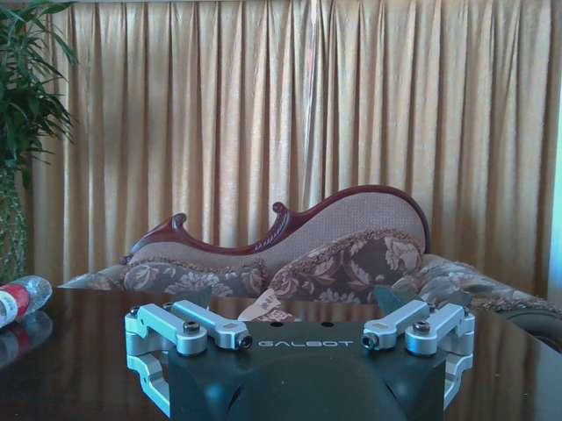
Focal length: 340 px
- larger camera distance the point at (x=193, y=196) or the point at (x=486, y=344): the point at (x=193, y=196)
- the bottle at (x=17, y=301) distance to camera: 0.54 meters
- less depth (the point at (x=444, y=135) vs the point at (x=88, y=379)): the point at (x=88, y=379)
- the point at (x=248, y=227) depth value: 2.47 meters
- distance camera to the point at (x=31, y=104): 1.83 meters
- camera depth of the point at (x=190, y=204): 2.47 meters
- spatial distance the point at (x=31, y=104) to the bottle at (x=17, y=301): 1.73 meters
